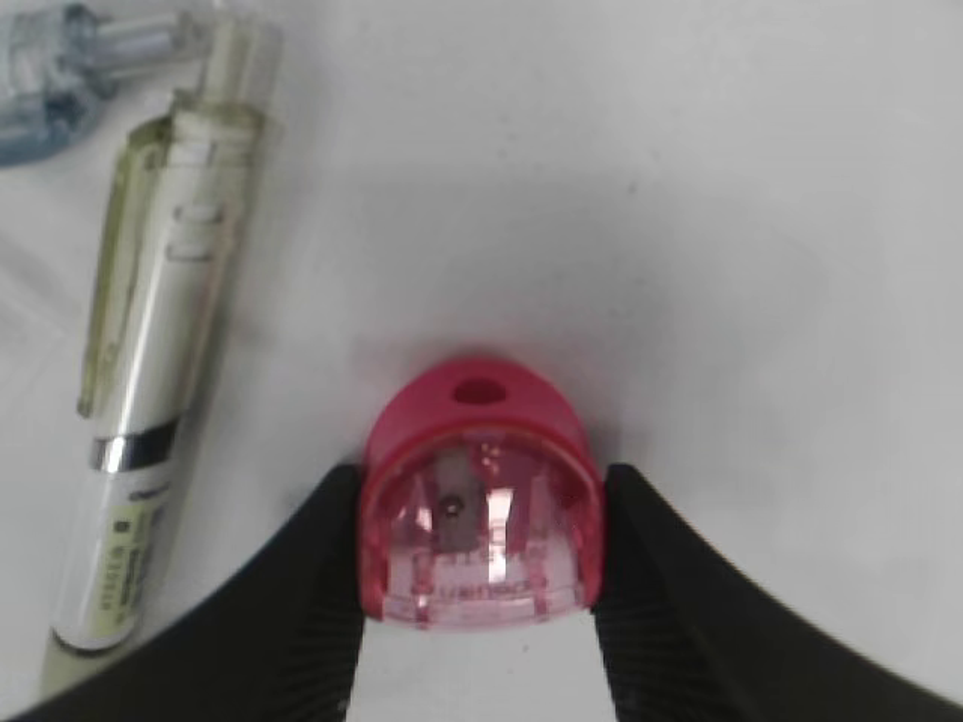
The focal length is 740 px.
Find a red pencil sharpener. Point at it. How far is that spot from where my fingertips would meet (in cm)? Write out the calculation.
Where the fingertips would meet: at (477, 487), depth ≈ 12.1 cm
Red pencil sharpener: at (483, 512), depth ≈ 10.3 cm
Forward = object depth - fingertip depth = 10.3 - 12.1 = -1.8 cm
Right of the fingertips ≈ 0.1 cm
Down from the fingertips ≈ 0.0 cm
Distance = √(forward² + right² + down²) = √((-1.8)² + 0.1² + 0.0²) = 1.8 cm
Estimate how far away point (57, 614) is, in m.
0.113
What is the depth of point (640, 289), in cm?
11.2
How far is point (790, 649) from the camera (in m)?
0.070
